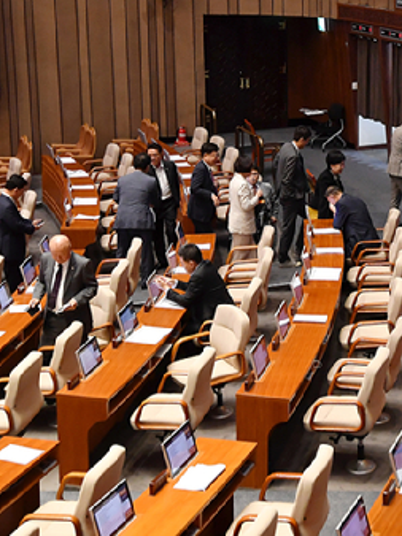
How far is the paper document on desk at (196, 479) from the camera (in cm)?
592.2
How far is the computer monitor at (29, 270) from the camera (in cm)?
966.4
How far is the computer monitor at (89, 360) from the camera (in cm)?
748.0
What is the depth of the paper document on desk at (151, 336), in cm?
819.9
